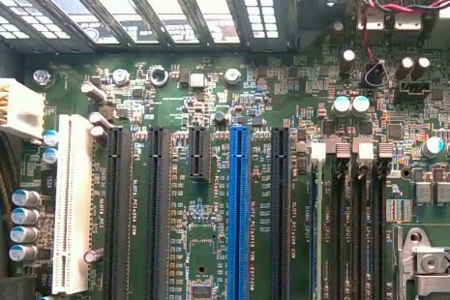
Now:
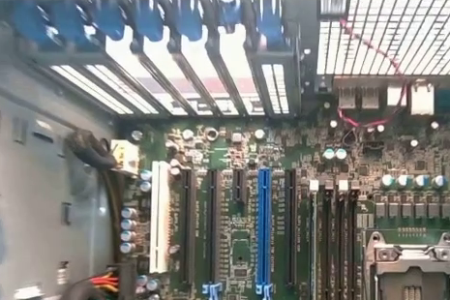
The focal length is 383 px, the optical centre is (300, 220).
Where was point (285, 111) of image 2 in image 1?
[272, 34]
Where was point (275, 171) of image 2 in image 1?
[256, 133]
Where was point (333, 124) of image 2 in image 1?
[348, 56]
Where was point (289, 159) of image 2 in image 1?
[279, 114]
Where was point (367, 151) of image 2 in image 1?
[401, 100]
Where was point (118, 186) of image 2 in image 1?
[9, 155]
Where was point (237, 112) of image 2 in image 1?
[198, 41]
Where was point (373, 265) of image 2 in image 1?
[411, 281]
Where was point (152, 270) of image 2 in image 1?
[56, 289]
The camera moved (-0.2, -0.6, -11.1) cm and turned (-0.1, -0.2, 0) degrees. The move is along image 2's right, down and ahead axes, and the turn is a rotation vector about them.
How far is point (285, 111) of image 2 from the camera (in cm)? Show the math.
Match in image 1: (272, 34)
Lens distortion: small
Without the rotation = (272, 34) rotated by (0.1, 0.2, 0) degrees = (273, 33)
Parallax in y = 33 - 111 = -78 px
Pixels from centre = 33 - 220 = -187 px
Depth = (focal length * move down - pixels from centre * move ahead) / parallax = (383 * (-0.6) - (-187) * (-11.1)) / (-78) = (-229.8 - 2075.7) / (-78) = -2305.5 / (-78) = 29.6 cm
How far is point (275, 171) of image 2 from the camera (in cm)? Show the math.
Match in image 1: (256, 133)
Lens distortion: small
Without the rotation = (256, 133) rotated by (0.1, 0.2, 0) degrees = (257, 132)
Parallax in y = 132 - 171 = -39 px
Pixels from centre = 132 - 220 = -88 px
Depth = (focal length * move down - pixels from centre * move ahead) / parallax = (383 * (-0.6) - (-88) * (-11.1)) / (-39) = (-229.8 - 976.8) / (-39) = -1206.6 / (-39) = 30.9 cm
